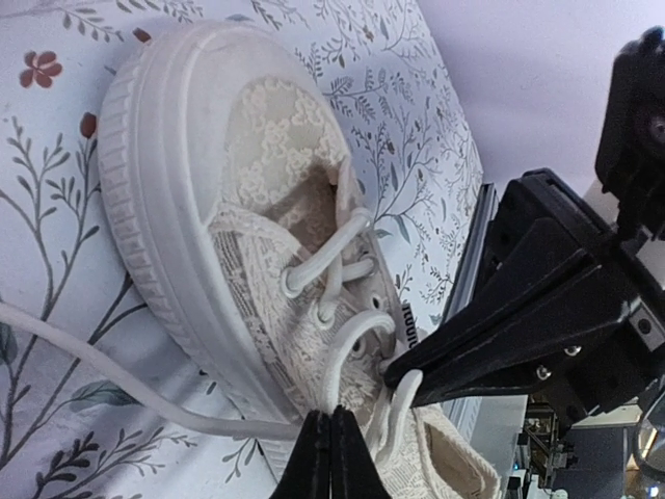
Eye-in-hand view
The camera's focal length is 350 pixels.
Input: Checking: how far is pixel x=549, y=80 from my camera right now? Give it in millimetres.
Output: 464 millimetres.
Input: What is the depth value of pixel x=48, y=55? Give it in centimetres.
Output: 8.6 centimetres.
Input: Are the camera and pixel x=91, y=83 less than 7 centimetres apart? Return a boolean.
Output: False
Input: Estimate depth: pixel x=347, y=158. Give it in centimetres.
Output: 13.6 centimetres.
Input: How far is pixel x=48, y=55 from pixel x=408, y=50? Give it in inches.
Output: 14.7 inches.
